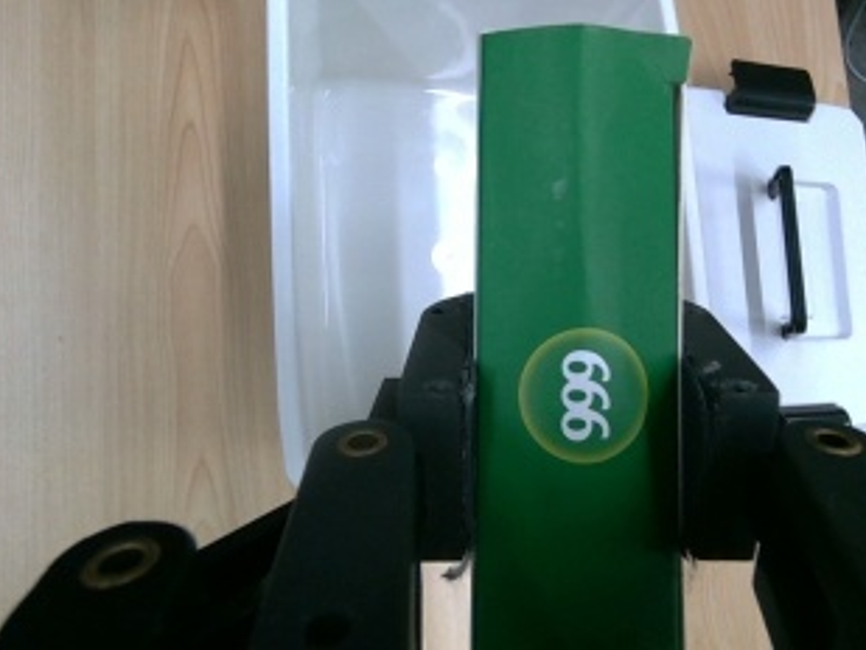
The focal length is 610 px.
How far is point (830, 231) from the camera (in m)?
0.422
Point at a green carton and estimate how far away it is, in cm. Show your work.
Location: (575, 586)
Edge pixels: (476, 336), (678, 339)
Size in pixels = sqrt((678 - 476)**2 + (339 - 336)**2) = 202 px
Actual size ~ 2.8 cm
Distance from the camera = focal length * actual size / size in pixels = 610 * 2.8 / 202 = 8.5 cm
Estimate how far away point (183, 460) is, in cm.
31.8
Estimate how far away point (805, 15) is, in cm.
46.9
